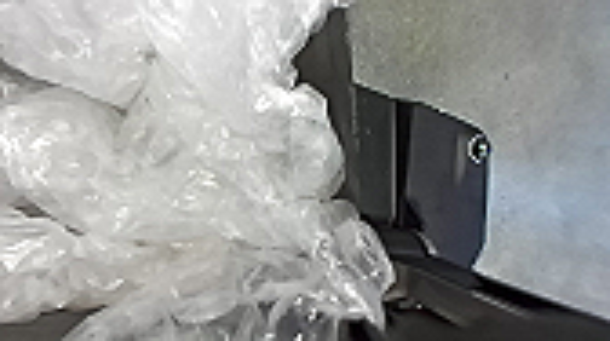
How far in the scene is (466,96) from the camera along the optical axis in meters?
1.075

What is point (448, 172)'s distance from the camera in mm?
651

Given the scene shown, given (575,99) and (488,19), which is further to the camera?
(575,99)

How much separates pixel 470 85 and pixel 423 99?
20.8 centimetres

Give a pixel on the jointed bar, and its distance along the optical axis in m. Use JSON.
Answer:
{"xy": [462, 299], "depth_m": 0.257}

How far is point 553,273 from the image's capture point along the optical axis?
1.322 metres

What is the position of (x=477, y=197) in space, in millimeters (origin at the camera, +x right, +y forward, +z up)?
(358, 685, -56)

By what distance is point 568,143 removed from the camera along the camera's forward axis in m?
1.324

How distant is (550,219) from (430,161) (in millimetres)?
1004

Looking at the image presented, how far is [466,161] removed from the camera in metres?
0.675

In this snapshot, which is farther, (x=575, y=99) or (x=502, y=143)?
(x=575, y=99)

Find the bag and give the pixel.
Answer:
[172,154]

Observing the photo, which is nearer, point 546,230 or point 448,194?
point 448,194

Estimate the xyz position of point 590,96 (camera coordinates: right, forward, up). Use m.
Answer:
(1.189, 1.374, 0.312)

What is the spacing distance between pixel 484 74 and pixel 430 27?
0.271 meters

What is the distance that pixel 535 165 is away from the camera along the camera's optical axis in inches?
48.92

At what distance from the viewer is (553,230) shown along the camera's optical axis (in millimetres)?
1310

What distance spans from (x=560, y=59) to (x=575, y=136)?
31.7cm

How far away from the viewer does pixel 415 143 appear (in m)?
0.620
